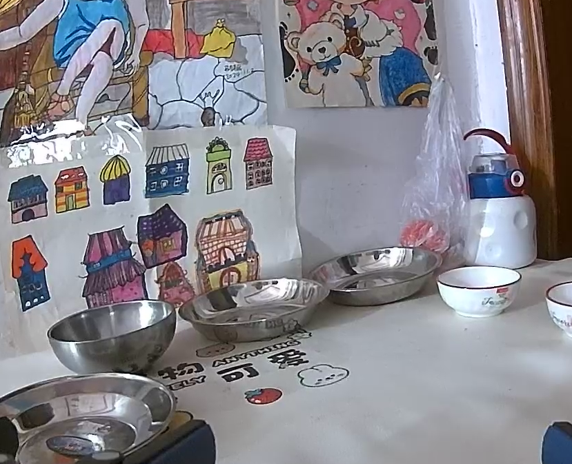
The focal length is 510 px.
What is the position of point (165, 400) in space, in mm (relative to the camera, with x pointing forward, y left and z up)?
(346, 90, -117)

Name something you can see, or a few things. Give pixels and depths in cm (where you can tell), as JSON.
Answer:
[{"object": "plastic bag", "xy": [435, 182], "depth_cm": 65.1}, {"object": "water bottle", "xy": [497, 216]}]

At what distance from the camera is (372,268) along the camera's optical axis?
0.706m

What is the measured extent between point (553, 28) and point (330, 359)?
605 mm

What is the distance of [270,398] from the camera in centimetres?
37.4

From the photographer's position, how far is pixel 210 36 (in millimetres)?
610

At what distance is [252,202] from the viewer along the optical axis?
25.73 inches

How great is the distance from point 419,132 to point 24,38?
566 millimetres

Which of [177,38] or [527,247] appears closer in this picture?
[177,38]

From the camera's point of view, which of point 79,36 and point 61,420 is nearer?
point 61,420

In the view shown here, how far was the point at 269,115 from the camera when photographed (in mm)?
652

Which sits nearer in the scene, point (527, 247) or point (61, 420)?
point (61, 420)

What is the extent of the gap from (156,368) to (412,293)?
30.4 cm

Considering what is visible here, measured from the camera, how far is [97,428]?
350mm

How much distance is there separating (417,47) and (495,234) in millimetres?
317

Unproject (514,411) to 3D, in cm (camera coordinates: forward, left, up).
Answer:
(29.2, -14.6, -11.6)

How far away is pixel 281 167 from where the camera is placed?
66.5cm

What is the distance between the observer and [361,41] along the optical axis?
27.51 inches
